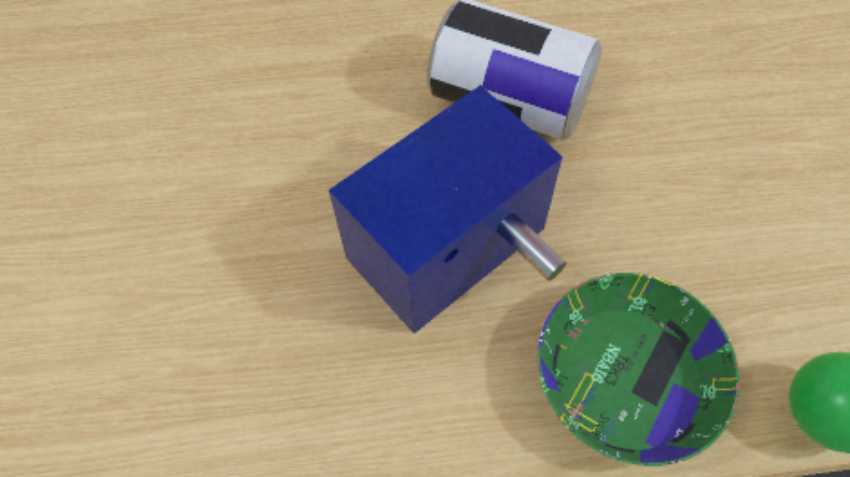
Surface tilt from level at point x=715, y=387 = 61 deg
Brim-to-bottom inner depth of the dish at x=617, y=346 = 2.6 cm
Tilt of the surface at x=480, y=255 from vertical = 0 deg
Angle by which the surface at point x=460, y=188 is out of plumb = 90 deg
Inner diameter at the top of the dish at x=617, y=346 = 11.4 cm
